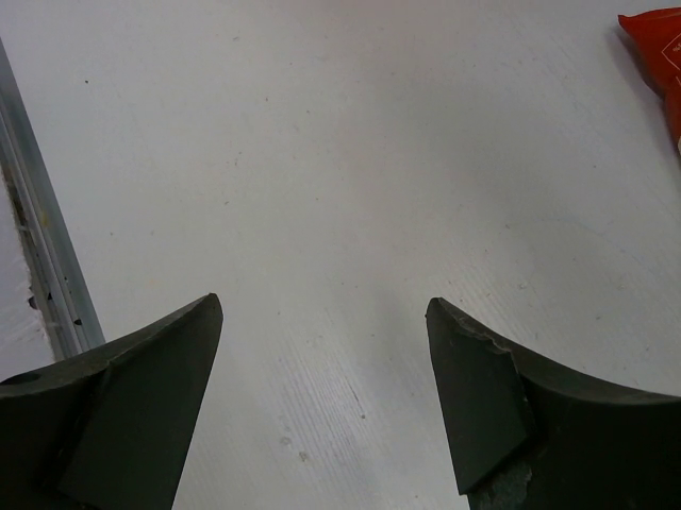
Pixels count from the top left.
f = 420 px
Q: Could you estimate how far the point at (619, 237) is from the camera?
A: 0.257m.
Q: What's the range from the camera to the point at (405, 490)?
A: 0.255m.
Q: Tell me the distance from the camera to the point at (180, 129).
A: 0.342m.
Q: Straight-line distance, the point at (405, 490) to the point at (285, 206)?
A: 0.206m.
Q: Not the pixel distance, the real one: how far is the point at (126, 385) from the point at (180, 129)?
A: 0.304m.
